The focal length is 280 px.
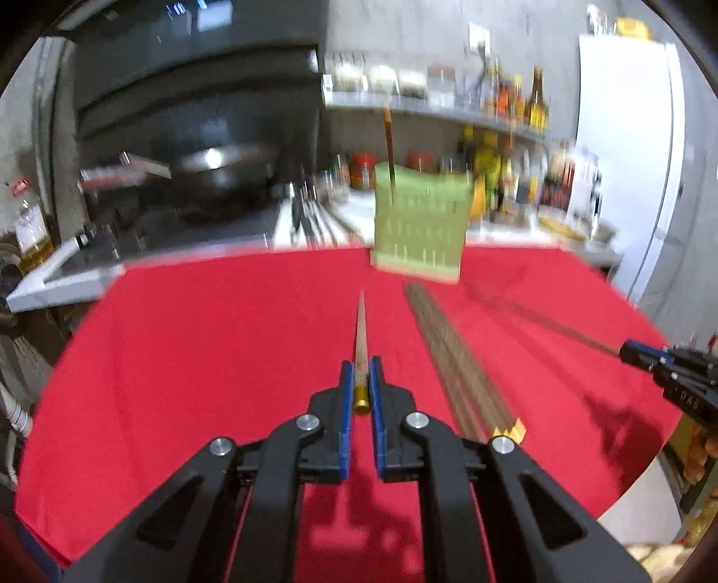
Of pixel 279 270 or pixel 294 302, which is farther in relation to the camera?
pixel 279 270

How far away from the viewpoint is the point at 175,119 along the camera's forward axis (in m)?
0.56

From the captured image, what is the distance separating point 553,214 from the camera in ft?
2.23

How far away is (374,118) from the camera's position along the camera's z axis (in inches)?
28.01

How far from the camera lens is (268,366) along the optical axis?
248 millimetres

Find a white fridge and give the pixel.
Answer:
[628,157]

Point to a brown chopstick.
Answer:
(361, 332)

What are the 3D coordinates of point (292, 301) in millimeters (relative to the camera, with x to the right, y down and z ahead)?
(-80, -1, 332)

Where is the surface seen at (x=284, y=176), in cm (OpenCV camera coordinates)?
(-22.5, -38.4, 76.6)

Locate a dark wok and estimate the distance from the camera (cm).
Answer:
(220, 166), 43.6 cm

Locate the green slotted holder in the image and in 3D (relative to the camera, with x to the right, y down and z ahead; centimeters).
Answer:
(420, 224), at (8.6, -10.7, 36.7)

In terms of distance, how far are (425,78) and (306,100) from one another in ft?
1.14

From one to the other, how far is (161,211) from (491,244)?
35.96 inches

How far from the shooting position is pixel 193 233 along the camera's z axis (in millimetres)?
500

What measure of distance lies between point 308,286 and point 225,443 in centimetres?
30.2

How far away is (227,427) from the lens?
7.53 inches

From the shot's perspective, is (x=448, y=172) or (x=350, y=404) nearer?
(x=350, y=404)

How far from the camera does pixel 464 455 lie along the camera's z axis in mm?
70

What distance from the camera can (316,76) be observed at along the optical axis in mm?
583

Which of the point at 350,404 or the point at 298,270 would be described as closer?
the point at 350,404

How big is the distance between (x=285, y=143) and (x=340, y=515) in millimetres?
856
